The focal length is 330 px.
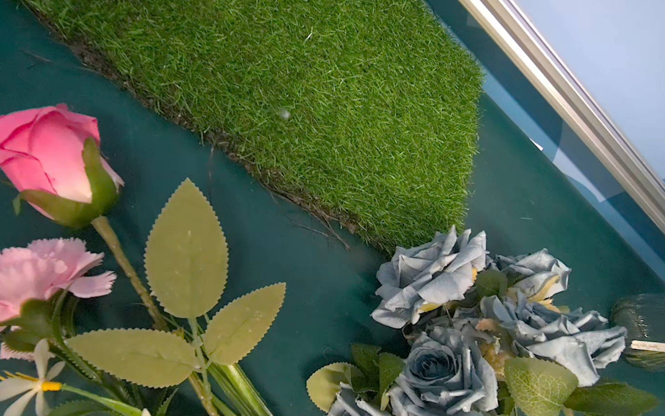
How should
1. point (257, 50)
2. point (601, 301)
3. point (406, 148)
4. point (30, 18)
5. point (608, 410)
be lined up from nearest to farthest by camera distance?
point (608, 410)
point (30, 18)
point (257, 50)
point (406, 148)
point (601, 301)

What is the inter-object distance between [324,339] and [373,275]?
0.068 m

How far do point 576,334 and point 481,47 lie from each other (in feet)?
1.179

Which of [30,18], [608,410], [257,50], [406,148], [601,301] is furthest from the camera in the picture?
[601,301]

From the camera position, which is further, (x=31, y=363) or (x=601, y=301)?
(x=601, y=301)

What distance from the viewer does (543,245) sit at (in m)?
0.406

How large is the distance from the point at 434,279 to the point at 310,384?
0.364 ft

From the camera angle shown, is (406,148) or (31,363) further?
(406,148)

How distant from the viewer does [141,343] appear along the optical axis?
16.9 cm

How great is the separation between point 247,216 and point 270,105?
88 mm

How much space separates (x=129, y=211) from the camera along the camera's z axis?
0.220 metres

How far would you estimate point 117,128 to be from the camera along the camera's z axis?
0.771 ft

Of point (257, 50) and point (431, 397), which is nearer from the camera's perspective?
point (431, 397)

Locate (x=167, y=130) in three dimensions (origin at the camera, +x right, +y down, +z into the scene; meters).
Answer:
(-0.115, -0.049, 0.248)

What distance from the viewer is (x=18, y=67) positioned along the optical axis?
22.4cm

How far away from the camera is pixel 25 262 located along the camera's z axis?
0.147 m

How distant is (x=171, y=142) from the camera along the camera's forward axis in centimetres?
24.7

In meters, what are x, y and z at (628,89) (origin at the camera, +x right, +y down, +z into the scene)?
(0.374, -0.138, 0.411)

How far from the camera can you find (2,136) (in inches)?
6.43

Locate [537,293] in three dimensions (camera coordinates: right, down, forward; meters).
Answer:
(0.186, 0.073, 0.278)

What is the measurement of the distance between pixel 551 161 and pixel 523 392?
39.7 centimetres

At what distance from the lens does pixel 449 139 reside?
36.6 cm

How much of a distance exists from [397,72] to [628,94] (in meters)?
0.312
